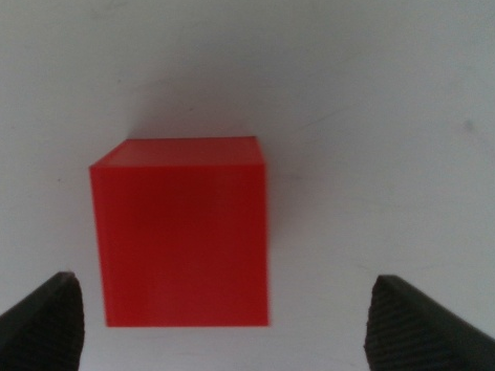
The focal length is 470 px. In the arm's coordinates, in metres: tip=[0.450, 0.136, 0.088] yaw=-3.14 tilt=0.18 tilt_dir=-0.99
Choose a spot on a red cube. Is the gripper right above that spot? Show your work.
Red cube: pixel (181, 232)
Spot straight below the gripper: (229, 270)
Error right in the picture ≈ -0.014 m
Error up in the picture ≈ 0.012 m
Picture right, in the arm's axes = (cos(yaw), sin(yaw)) = (cos(-3.14), sin(-3.14)) = (-1.000, -0.002)
Picture up, in the arm's axes = (-sin(yaw), cos(yaw)) = (0.002, -1.000)
Move = error right × picture right + error up × picture up = -0.014 × (-1.000, -0.002) + 0.012 × (0.002, -1.000) = (0.014, -0.012) m
Goal = tip + move = (0.450, 0.136) + (0.014, -0.012) = (0.464, 0.124) m
Length of the move = √(0.014² + (-0.012)²) = 0.018 m
Lined up (within 0.02 m)? 0.018 < 0.02, so yes
